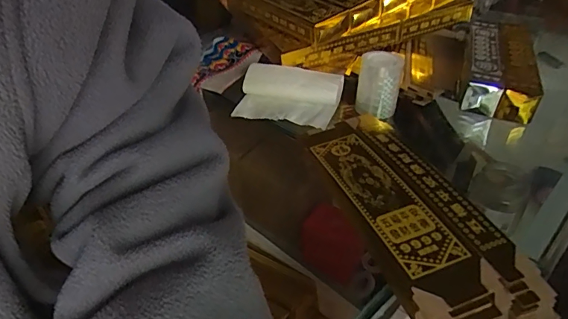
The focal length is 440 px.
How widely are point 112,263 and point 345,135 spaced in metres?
0.310

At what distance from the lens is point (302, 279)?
681 mm

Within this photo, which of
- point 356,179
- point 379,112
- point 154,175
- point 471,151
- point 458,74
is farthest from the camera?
point 471,151

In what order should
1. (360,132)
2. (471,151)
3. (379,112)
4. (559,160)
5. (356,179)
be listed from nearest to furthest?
1. (356,179)
2. (360,132)
3. (379,112)
4. (471,151)
5. (559,160)

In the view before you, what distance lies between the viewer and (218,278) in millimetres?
229

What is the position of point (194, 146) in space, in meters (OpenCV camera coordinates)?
(-0.058, -0.008, 0.281)

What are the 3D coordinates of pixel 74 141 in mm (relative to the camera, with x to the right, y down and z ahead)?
(-122, -11, 251)

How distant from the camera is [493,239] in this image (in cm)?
35.8

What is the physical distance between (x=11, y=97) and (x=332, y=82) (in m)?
0.421

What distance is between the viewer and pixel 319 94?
0.559 m

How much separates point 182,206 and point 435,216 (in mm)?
222

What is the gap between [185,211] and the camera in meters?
0.257

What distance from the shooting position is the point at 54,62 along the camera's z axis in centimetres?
20.1

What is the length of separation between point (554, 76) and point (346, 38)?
68.1 cm

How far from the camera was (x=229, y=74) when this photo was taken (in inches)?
25.40

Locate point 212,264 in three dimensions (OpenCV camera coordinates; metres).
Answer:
(-0.038, 0.055, 0.230)

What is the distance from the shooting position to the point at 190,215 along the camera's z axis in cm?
25.7

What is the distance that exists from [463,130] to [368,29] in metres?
0.194

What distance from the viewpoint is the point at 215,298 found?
223 millimetres

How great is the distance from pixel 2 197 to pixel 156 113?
9.9cm

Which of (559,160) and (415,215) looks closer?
(415,215)

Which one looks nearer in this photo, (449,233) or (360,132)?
(449,233)
